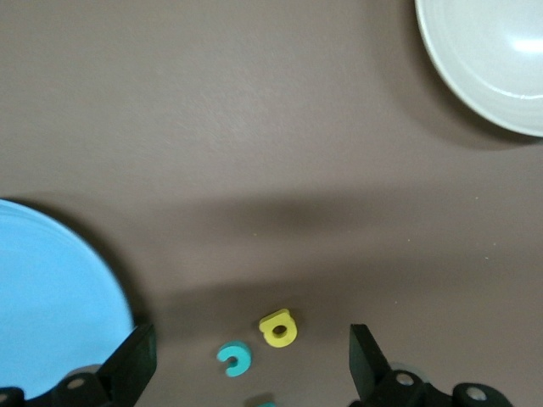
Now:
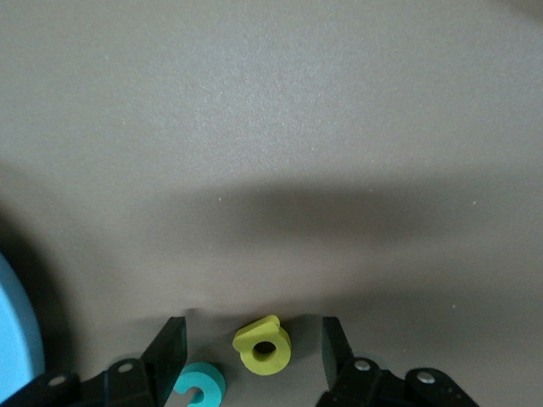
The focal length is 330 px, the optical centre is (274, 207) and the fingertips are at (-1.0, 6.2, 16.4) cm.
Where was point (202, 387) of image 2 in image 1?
[237, 356]
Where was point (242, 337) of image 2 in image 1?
[265, 323]
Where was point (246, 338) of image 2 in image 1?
[268, 324]
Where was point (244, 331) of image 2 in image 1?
[266, 319]
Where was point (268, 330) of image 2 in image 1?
[282, 318]
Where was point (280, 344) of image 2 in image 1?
[290, 327]
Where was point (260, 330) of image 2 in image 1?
[277, 318]
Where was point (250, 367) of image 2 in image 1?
[270, 342]
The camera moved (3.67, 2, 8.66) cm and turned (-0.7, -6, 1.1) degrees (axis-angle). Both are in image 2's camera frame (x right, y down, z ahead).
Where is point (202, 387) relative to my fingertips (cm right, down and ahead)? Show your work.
Match in image 1: (237, 356)
Lens distortion: small
Corrected for the turn = (237, 356) rotated by (0.7, 6, -1.1) degrees = (275, 351)
Disparity in x = 275 - 202 = 73 px
Pixels from centre = 275 - 274 = 1 px
Depth = (focal length * move right - pixels from centre * move ahead) / disparity = (330 * 3.67 - 1 * 8.66) / 73 = (1211.1 - 8.66) / 73 = 1202.44 / 73 = 16.5 cm
Right of the camera ~ -3.6 cm
Down from the camera ~ 9.2 cm
From the fingertips = (right, down, depth) - fingertips = (-3.6, 9.2, 16.5) - (-1.0, 6.2, 16.4) = (-2.6, 3.0, 0.1) cm
Is that point where the fingertips would close? no
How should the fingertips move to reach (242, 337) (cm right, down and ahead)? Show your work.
Match in image 1: (265, 323)
Lens distortion: small
Corrected for the turn = (265, 323) rotated by (0.7, 6, -1.1) degrees = (302, 319)
Disparity in x = 302 - 242 = 60 px
Pixels from centre = 302 - 274 = 28 px
Depth = (focal length * move right - pixels from centre * move ahead) / disparity = (330 * 3.67 - 28 * 8.66) / 60 = (1211.1 - 242.48) / 60 = 968.62 / 60 = 16.1 cm
Right of the camera = (x - centre x) * depth / focal length = (242 - 274) * 16.1 / 330 = -1.6 cm
Down from the camera = (y - centre y) * depth / focal length = (337 - 207) * 16.1 / 330 = 6.3 cm
From the fingertips = (right, down, depth) - fingertips = (-1.6, 6.3, 16.1) - (-1.0, 6.2, 16.4) = (-0.6, 0.1, -0.3) cm
Is that point where the fingertips would close? yes
